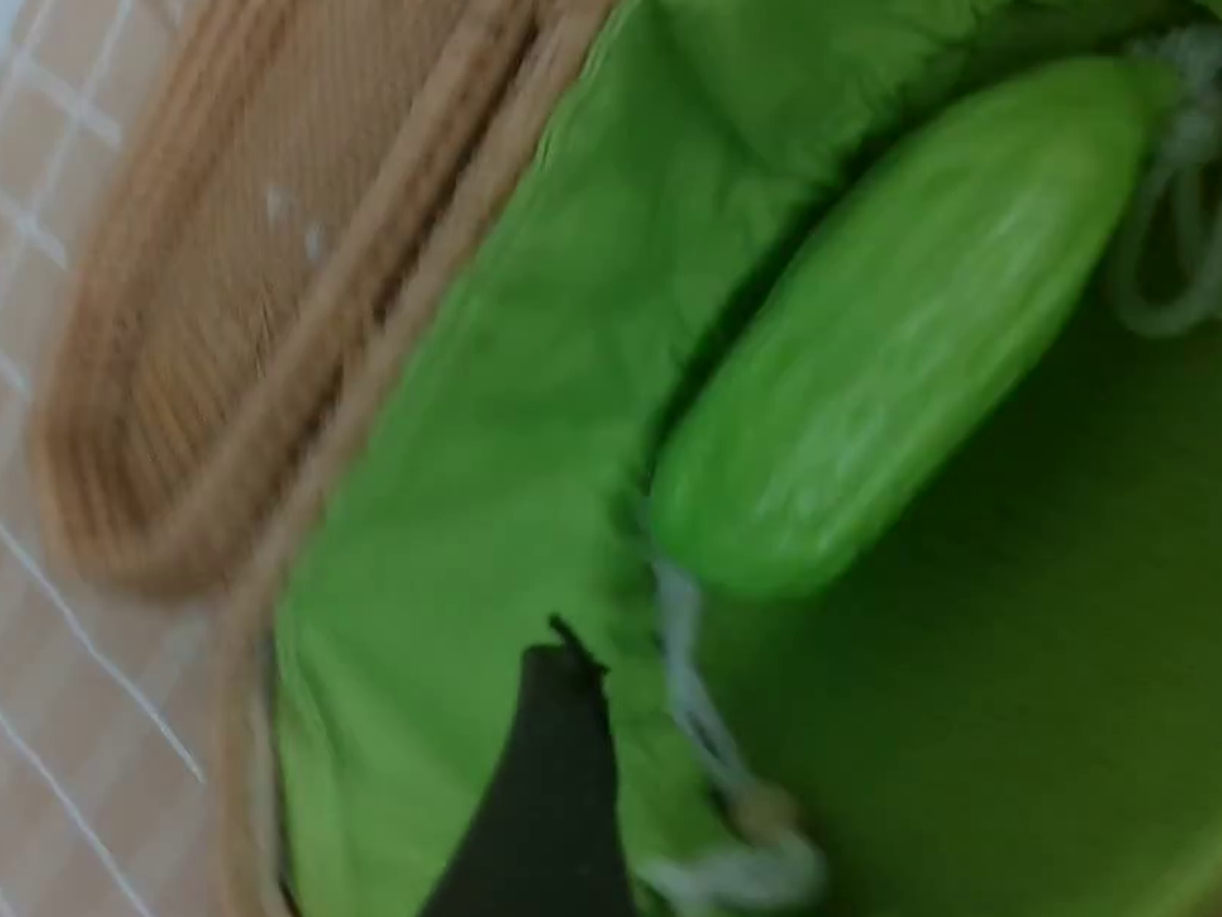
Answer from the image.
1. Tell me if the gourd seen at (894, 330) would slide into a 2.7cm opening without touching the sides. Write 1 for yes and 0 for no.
0
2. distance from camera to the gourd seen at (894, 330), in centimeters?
approx. 22.6cm
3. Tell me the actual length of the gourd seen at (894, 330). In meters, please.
approx. 0.113m
